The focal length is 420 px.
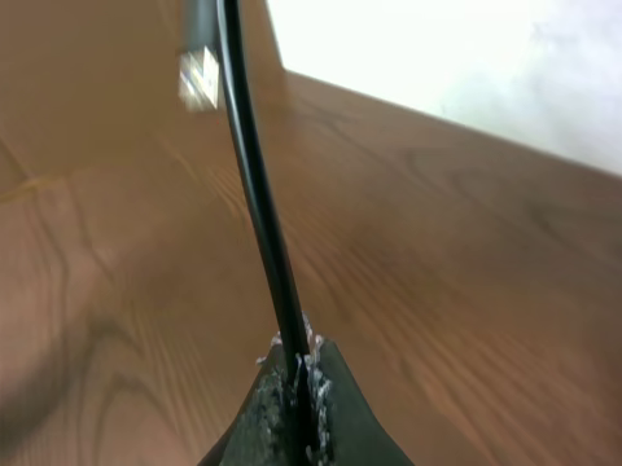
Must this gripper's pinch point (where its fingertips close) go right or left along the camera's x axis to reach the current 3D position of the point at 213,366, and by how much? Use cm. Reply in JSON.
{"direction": "left", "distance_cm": 9.2}

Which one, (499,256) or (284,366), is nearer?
(284,366)

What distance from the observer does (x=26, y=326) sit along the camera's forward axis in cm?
50.8

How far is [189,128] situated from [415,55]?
46.7 centimetres

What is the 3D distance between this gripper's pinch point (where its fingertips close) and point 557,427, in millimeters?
295

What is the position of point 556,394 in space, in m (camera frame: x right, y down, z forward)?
(0.185, 0.122, 0.322)

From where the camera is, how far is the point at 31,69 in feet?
2.42

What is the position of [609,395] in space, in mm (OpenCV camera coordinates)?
(218, 119, 313)

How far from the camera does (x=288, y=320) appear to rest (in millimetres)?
87

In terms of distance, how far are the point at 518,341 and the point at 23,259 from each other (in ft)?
2.21

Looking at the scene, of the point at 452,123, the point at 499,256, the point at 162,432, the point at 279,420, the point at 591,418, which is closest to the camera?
the point at 279,420

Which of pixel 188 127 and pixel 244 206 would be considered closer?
pixel 244 206

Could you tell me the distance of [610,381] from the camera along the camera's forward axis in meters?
0.32

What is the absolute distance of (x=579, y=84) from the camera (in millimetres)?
464

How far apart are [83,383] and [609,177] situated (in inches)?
24.18

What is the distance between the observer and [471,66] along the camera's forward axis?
0.57 m

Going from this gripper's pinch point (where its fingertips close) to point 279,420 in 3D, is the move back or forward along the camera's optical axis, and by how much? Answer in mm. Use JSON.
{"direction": "back", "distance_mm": 28}

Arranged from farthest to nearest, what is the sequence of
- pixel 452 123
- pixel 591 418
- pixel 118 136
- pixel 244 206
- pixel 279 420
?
1. pixel 118 136
2. pixel 452 123
3. pixel 244 206
4. pixel 591 418
5. pixel 279 420

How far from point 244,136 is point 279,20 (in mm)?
943

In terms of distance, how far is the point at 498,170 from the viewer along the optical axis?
1.762 feet

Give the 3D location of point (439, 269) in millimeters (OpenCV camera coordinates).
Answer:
(132, 38, 436)

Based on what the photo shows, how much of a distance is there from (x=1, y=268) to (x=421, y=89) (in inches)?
27.82

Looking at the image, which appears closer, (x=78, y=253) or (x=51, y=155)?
(x=78, y=253)

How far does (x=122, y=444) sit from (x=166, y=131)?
67.0 centimetres

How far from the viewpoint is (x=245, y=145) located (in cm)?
8.2

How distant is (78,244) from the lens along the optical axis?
0.62 metres

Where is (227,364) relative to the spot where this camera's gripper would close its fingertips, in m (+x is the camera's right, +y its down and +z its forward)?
(-0.077, 0.093, 0.309)
